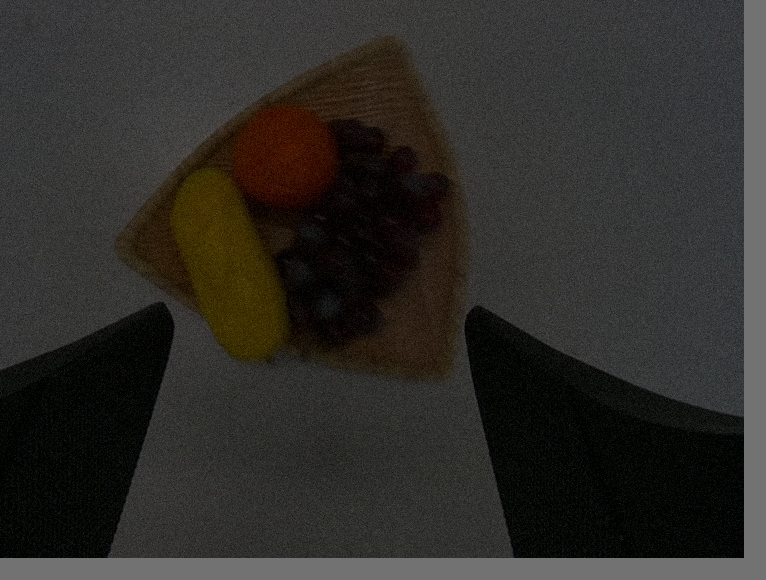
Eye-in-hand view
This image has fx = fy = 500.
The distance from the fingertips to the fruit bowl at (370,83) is 25 centimetres.
